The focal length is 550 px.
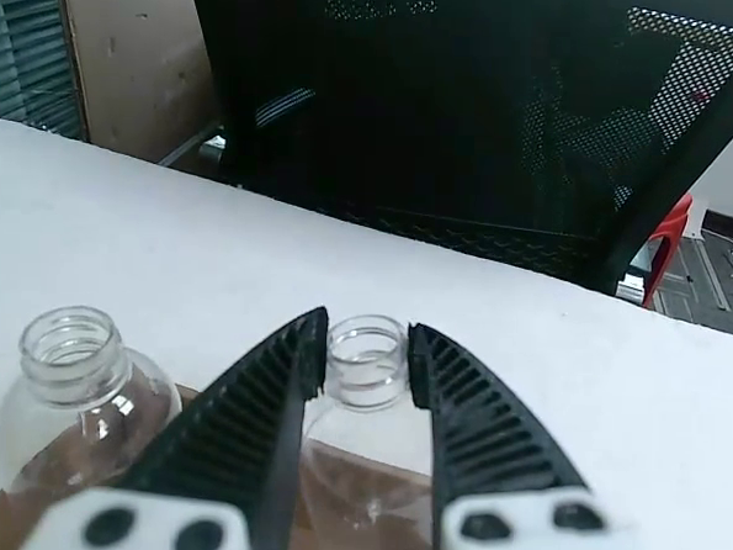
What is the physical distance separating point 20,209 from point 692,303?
177.2 cm

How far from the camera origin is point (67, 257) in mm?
323

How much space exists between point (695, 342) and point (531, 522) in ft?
1.12

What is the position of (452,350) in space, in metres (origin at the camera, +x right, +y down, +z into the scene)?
(0.019, 0.017, 0.124)

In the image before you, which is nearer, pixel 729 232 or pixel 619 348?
pixel 619 348

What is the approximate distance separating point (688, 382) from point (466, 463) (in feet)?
0.96

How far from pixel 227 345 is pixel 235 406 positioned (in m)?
0.19

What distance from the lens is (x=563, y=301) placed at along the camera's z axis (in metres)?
0.37

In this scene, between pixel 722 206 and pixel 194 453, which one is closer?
pixel 194 453

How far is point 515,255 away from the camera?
22.65 inches

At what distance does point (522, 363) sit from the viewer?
0.31 m

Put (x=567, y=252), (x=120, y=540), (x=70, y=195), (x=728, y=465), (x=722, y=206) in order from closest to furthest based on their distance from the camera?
(x=120, y=540) < (x=728, y=465) < (x=70, y=195) < (x=567, y=252) < (x=722, y=206)

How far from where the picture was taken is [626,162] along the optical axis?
1.622ft

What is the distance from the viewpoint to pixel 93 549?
2.78 inches

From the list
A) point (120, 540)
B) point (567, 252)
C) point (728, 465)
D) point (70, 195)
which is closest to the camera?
point (120, 540)

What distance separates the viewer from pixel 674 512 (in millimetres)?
249

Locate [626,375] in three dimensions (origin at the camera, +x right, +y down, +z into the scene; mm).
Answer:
(151, 58, 318)

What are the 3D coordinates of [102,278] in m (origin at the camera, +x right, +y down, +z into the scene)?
(-0.145, 0.002, 0.313)

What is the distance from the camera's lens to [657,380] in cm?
32.0

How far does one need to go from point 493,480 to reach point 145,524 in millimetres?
50

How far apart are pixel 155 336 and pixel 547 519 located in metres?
0.25

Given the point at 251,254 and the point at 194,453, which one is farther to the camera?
the point at 251,254

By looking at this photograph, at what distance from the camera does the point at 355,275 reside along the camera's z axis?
351 mm
